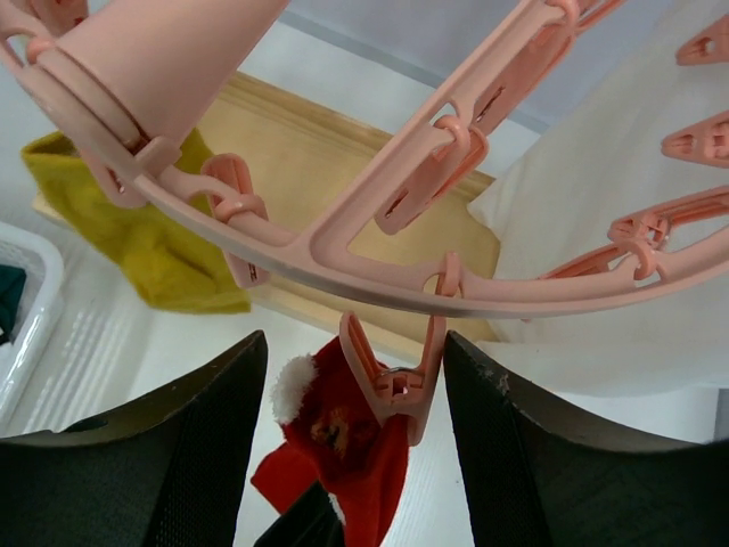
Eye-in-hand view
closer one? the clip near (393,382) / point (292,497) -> The clip near (393,382)
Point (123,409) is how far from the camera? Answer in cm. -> 8.4cm
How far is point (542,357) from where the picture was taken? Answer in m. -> 0.377m
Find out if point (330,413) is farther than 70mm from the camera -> Yes
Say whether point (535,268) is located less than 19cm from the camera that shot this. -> No
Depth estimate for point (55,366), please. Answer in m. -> 0.452m
